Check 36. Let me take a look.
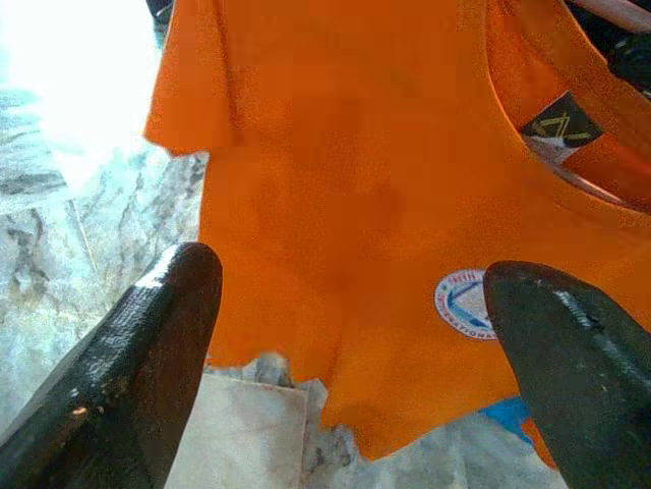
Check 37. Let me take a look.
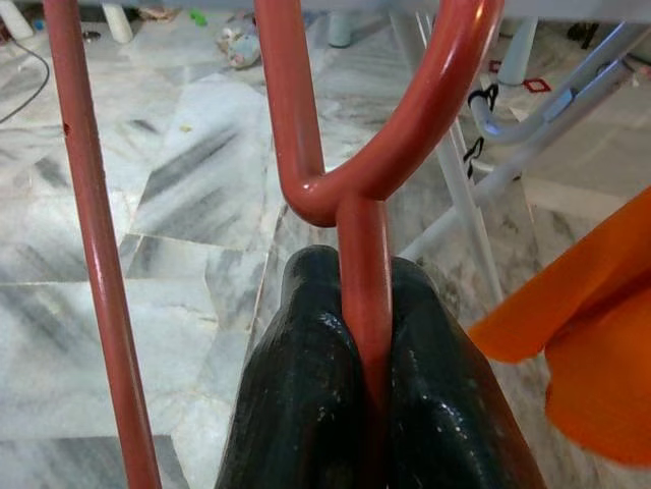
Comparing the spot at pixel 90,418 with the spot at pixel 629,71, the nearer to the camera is the spot at pixel 629,71.
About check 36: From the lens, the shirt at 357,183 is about 31.1 cm away.
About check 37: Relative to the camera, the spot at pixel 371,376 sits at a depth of 6.3 cm.
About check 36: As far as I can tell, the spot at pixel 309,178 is 32.8 cm from the camera.
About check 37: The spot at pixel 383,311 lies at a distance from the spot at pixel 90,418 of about 85.1 cm.
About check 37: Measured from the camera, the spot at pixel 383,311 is 6.4 cm away.
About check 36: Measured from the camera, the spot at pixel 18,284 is 78.8 cm away.
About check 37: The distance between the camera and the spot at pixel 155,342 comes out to 81.0 cm.
